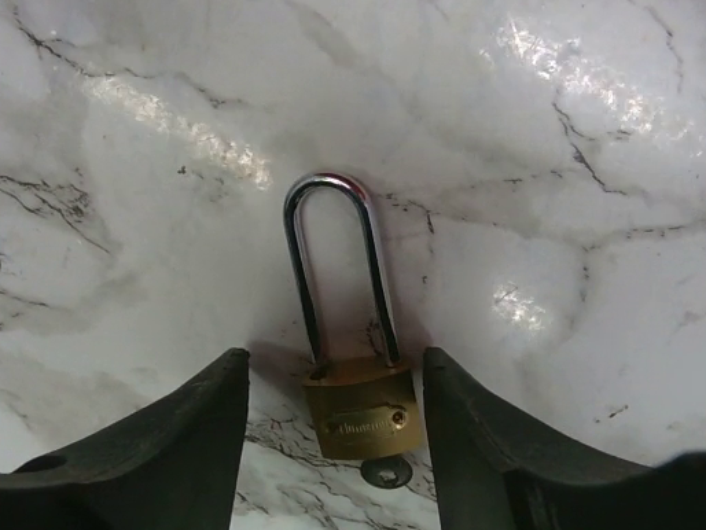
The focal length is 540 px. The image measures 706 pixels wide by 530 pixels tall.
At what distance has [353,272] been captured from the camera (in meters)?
0.143

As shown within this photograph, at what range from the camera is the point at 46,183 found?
0.464ft

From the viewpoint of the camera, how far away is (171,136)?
13.4 cm

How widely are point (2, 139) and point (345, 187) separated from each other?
0.089 metres

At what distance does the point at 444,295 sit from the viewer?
0.143m

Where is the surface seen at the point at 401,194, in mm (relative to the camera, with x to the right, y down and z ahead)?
(12, -17, 135)

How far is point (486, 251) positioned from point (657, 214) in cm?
4.2

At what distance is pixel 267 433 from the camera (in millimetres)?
165

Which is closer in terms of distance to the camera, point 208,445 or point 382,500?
point 208,445

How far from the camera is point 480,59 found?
12.2cm

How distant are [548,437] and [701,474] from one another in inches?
2.08

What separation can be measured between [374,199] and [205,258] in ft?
0.158

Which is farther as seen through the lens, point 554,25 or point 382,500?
point 382,500

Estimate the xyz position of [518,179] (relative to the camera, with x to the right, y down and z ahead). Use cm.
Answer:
(4.0, -2.1, 13.1)

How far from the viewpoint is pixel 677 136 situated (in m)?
0.124

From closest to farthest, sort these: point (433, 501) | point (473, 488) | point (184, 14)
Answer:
point (473, 488), point (184, 14), point (433, 501)

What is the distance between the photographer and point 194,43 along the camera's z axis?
0.413 ft

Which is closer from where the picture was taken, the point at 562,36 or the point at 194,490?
the point at 194,490

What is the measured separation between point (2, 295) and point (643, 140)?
0.577 ft

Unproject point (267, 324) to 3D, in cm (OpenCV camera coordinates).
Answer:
(-2.4, 1.7, 15.1)

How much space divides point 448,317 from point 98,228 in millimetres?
97

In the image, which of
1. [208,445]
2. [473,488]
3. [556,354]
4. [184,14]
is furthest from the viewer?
[556,354]

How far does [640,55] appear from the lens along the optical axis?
0.119m
